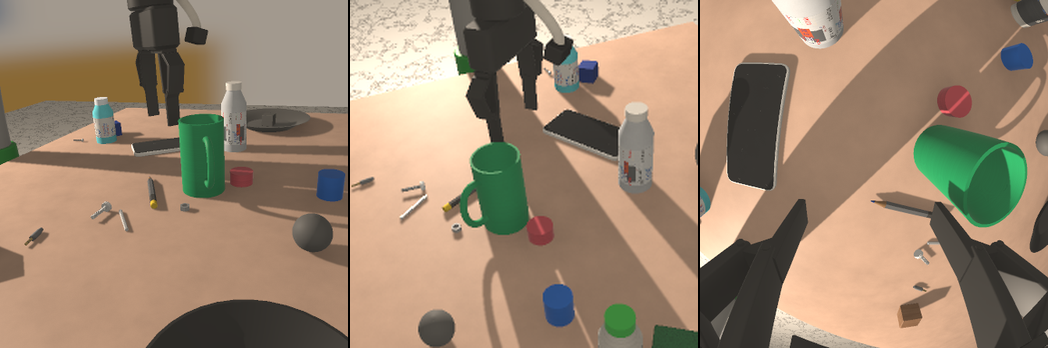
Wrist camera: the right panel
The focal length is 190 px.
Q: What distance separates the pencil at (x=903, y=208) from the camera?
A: 234 millimetres
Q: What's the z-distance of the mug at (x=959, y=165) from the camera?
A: 125 millimetres
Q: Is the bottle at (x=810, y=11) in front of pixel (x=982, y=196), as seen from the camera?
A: yes
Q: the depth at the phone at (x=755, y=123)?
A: 180 millimetres
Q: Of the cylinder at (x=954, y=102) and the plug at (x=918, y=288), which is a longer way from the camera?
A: the plug
